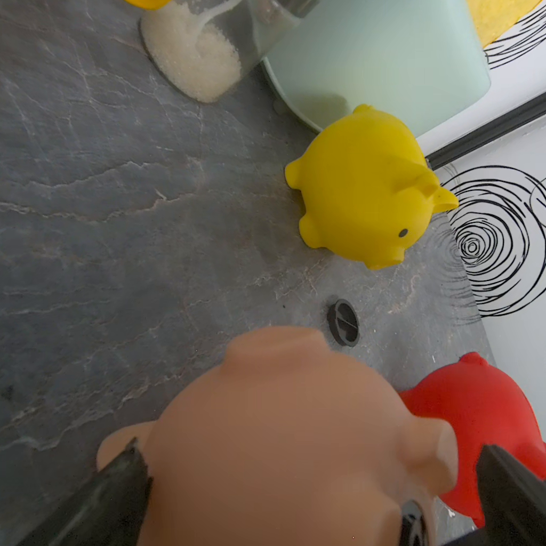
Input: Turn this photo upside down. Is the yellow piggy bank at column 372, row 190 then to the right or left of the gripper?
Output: left
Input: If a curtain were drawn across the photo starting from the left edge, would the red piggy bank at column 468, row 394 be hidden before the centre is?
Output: no
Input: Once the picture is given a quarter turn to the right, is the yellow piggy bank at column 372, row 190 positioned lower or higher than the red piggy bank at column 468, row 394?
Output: higher
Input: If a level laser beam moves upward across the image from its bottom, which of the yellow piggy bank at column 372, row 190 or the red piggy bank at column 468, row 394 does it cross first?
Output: the red piggy bank
